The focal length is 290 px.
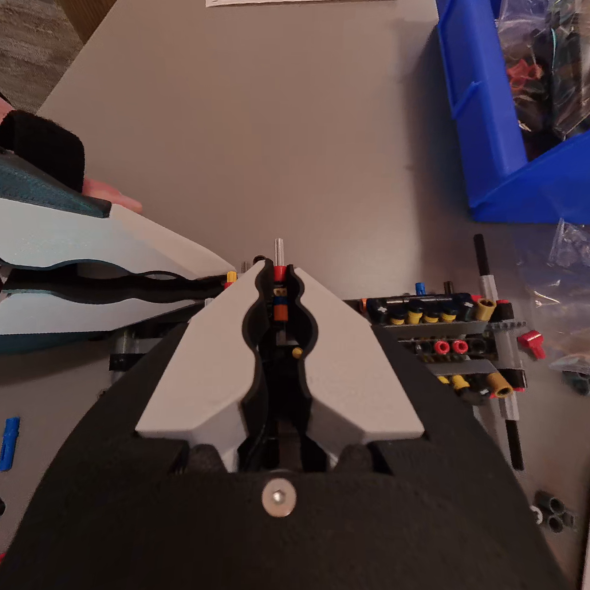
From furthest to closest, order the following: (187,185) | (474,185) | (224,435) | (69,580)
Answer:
(187,185) > (474,185) > (224,435) > (69,580)

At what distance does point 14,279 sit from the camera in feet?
0.377

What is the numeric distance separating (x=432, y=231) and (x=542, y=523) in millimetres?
160

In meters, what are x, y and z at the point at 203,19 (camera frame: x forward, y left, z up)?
(0.234, 0.075, 0.222)

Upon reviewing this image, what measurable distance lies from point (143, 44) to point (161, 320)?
0.730ft

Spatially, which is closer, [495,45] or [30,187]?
[30,187]

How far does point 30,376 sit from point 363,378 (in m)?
0.182

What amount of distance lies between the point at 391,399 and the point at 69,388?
0.555 feet

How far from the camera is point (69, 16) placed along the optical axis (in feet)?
1.510

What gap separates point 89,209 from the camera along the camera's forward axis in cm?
10.5

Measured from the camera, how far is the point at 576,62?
0.152 m

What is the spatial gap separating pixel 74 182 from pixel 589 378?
267 mm

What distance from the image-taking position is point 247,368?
0.256ft

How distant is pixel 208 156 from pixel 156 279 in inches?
4.03

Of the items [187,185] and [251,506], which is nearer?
[251,506]

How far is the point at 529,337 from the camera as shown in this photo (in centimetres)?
16.9

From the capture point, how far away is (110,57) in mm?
219

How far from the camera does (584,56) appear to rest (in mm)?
151

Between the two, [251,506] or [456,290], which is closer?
[251,506]

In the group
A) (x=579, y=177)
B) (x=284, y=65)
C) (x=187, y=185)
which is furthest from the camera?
(x=284, y=65)

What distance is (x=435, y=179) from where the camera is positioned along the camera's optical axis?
0.658ft

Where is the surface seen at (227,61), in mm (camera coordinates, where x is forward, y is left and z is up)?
(223, 52, 179)

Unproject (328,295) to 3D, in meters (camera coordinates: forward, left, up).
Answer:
(0.110, -0.012, 0.000)
